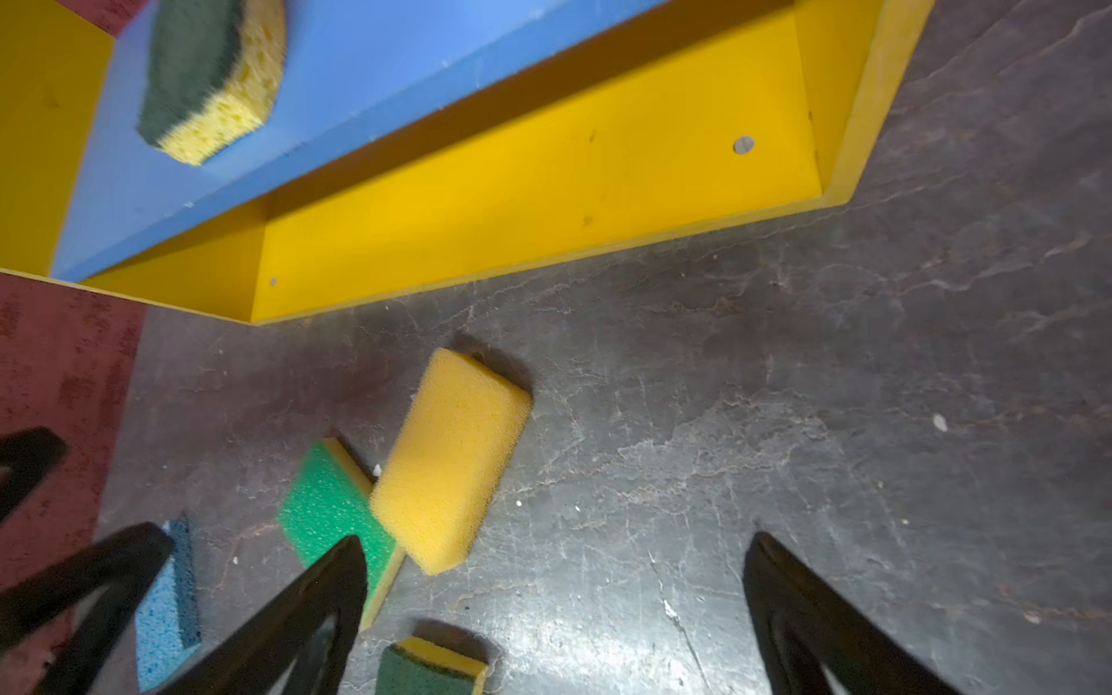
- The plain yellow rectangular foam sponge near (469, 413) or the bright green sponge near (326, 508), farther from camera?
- the bright green sponge
